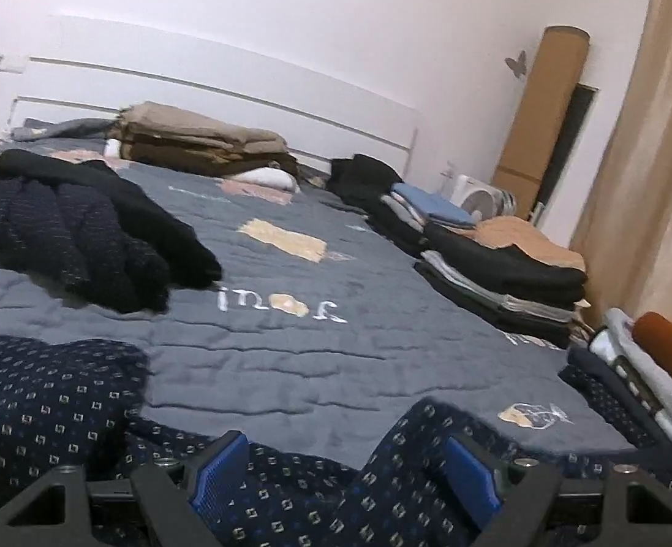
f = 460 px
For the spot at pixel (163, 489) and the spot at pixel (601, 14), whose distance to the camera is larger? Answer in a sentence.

I'd go with the spot at pixel (601, 14).

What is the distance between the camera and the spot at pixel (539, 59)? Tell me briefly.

1.95 m, roughly.

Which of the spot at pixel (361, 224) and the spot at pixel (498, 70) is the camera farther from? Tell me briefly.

The spot at pixel (498, 70), I'd say.

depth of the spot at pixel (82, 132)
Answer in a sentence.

I'd say 1.38 m.

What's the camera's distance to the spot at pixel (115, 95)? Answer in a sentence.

It's about 1.52 m away.

